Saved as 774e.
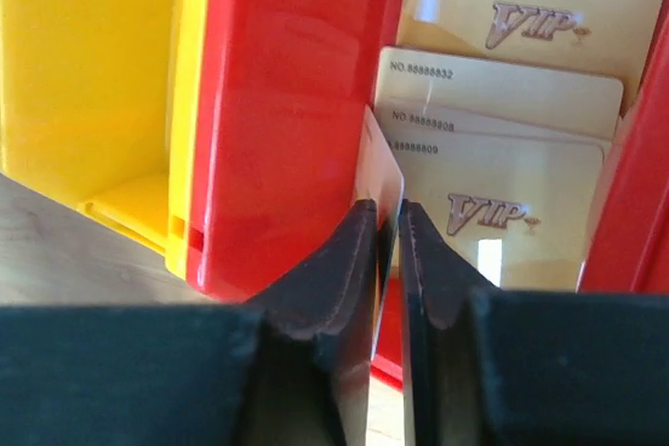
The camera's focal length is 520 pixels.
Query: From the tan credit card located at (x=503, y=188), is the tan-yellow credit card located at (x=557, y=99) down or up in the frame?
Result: Up.
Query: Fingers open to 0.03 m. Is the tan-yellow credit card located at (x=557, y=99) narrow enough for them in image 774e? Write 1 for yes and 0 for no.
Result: 1
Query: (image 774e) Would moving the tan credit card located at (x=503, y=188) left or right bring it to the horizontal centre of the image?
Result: Left.
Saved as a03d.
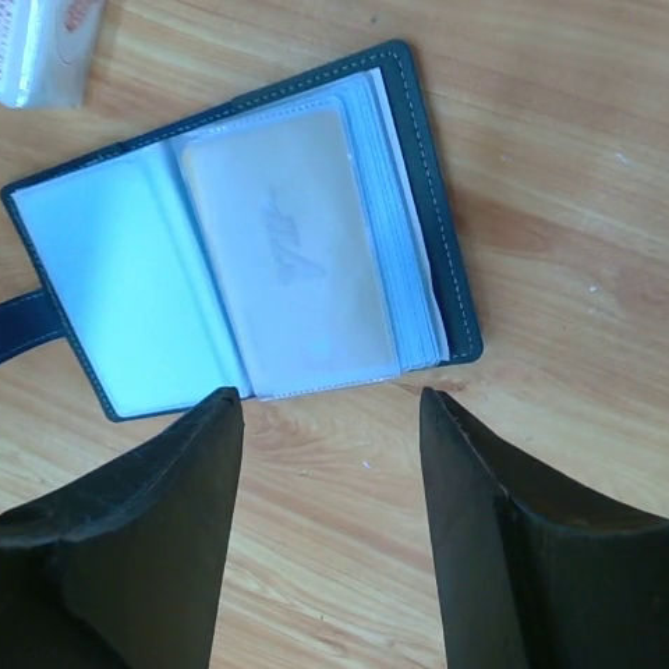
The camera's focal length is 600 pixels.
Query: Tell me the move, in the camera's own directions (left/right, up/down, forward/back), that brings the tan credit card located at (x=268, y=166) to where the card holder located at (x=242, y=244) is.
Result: Left by 0.010 m, down by 0.023 m, forward by 0.011 m.
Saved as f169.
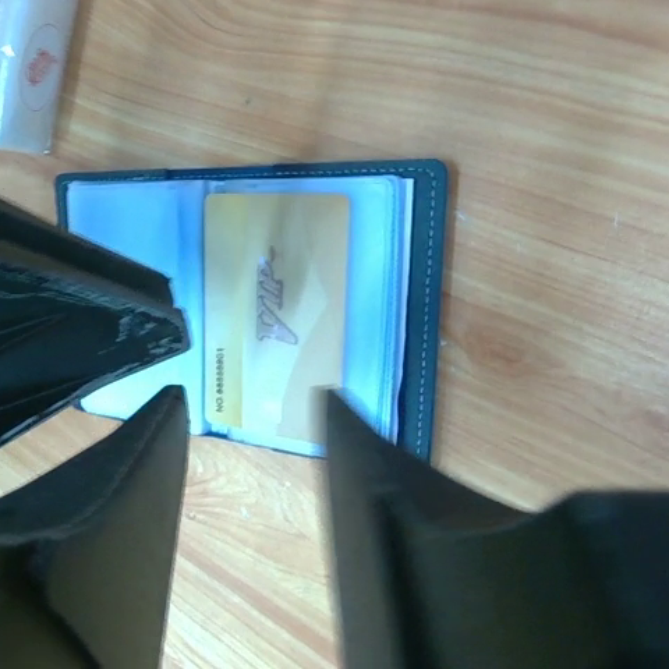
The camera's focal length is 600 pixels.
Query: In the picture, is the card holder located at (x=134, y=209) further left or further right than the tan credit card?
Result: Left.
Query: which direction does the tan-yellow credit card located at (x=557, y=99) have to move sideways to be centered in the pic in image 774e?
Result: Left.
